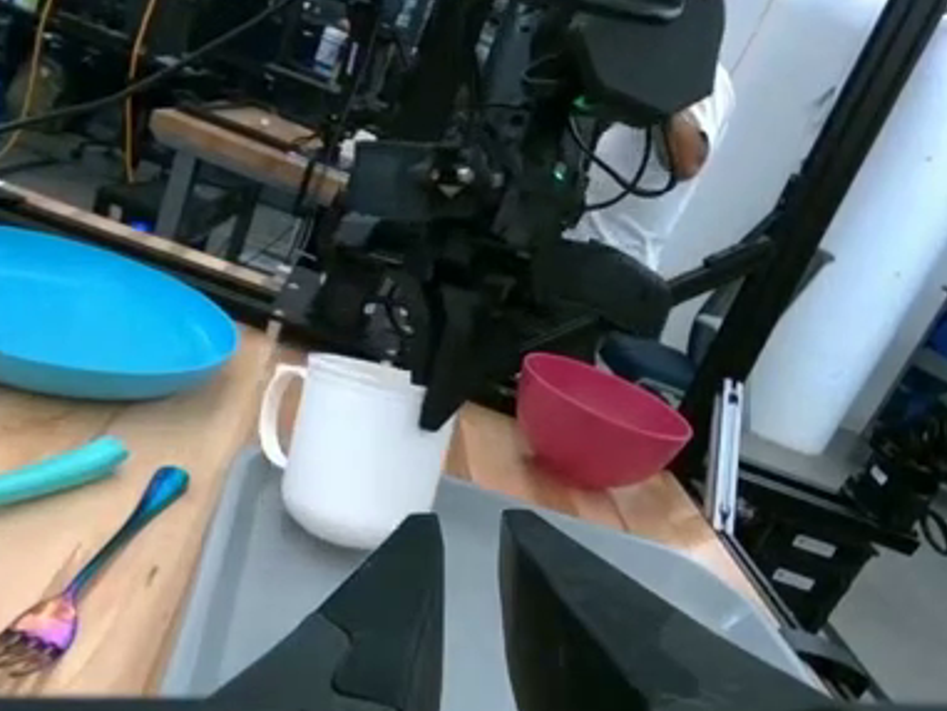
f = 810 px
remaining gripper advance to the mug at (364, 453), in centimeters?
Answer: 29.7
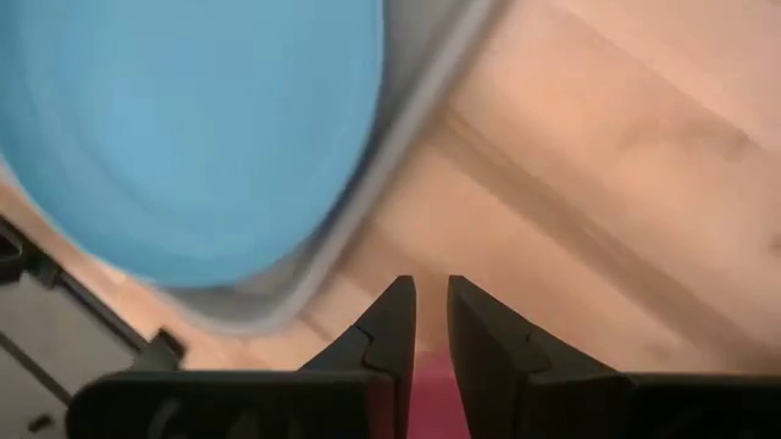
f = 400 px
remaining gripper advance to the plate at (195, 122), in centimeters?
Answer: 14.7
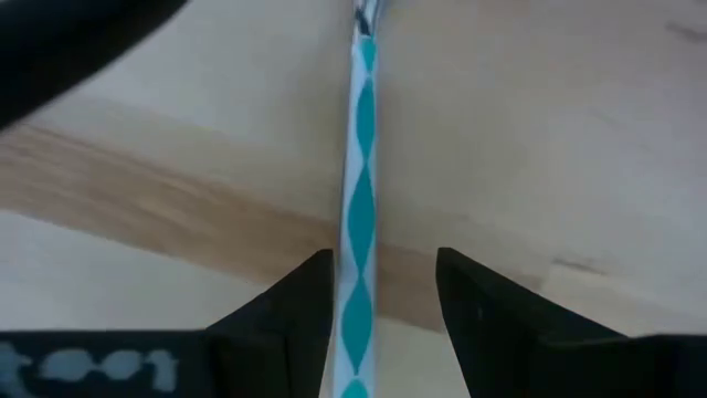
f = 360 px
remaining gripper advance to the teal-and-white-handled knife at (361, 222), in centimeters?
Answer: 2.3
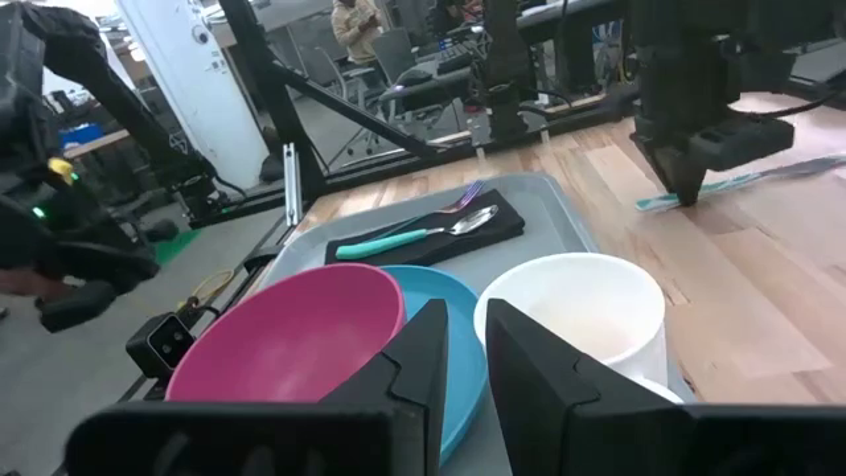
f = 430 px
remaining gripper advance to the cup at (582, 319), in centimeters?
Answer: 11.4
